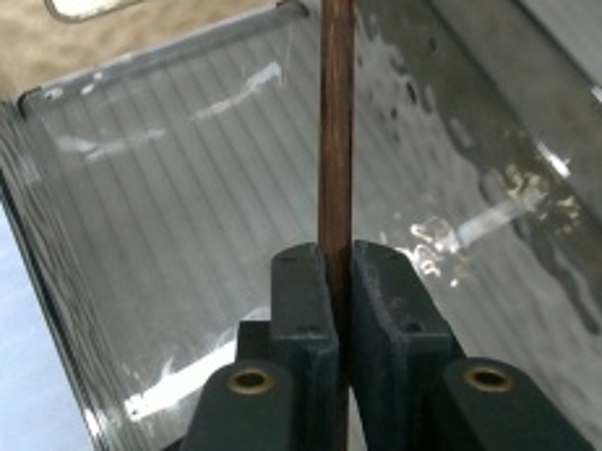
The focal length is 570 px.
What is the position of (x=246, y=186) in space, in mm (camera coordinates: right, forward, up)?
(-24, 247, 17)

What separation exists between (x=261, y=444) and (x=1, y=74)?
0.790 ft

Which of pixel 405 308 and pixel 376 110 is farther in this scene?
pixel 376 110

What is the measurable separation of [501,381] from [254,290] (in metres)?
0.164

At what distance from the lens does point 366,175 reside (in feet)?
0.830

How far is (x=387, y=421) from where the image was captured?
77mm

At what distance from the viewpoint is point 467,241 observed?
0.235 m

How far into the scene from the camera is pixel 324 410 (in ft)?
0.242

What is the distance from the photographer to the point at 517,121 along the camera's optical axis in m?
0.183

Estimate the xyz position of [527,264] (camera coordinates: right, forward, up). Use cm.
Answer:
(8.2, 20.6, -1.4)

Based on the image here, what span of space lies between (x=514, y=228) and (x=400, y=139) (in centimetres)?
7.2

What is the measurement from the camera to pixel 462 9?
0.745 ft

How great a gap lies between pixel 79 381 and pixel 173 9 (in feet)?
0.633

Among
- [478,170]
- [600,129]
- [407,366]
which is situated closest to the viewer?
[407,366]

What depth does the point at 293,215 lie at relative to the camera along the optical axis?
243 mm

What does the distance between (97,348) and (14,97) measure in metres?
0.134

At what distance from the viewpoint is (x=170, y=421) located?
20.4 cm

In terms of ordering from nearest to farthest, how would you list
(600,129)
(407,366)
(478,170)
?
(407,366) < (600,129) < (478,170)

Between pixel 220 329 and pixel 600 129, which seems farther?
pixel 220 329

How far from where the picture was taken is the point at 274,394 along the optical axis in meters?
0.065

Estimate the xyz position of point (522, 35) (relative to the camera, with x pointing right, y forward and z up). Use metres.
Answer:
(0.078, 0.204, 0.067)

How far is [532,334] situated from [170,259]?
5.83 inches
